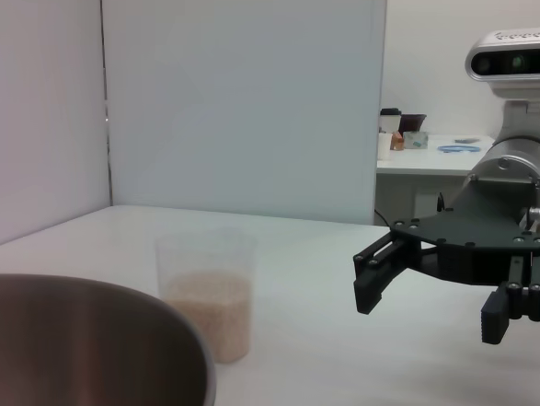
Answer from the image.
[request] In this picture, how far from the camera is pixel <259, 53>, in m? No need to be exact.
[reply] 0.76 m
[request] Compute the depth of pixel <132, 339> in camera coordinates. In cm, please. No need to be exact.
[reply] 33 cm
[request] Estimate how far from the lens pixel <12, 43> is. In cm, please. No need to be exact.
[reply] 64 cm
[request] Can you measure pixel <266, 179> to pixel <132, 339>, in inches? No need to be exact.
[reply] 19 in
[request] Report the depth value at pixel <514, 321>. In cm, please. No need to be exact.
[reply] 45 cm
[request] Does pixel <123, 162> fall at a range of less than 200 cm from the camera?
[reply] yep
